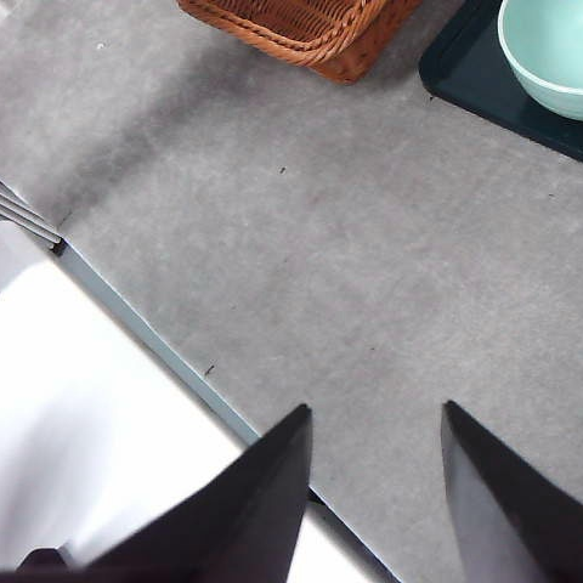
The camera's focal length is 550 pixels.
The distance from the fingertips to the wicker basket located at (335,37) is 30.6 centimeters.
